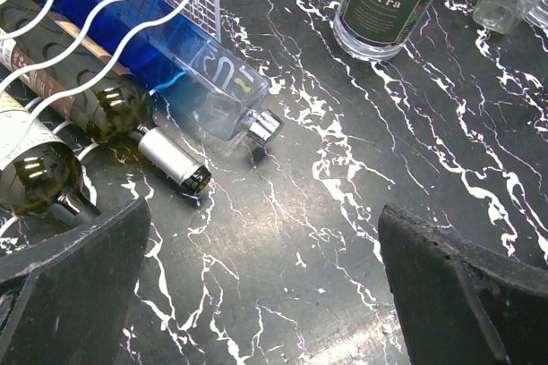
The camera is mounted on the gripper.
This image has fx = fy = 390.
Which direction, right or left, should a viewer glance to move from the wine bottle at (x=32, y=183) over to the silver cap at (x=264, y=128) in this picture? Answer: right
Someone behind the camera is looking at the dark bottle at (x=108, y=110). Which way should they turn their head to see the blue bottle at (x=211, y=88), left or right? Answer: right
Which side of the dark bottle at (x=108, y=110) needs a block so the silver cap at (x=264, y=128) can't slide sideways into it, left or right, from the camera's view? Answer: right
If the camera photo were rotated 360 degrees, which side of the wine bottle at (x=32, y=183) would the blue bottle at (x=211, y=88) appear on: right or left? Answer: right
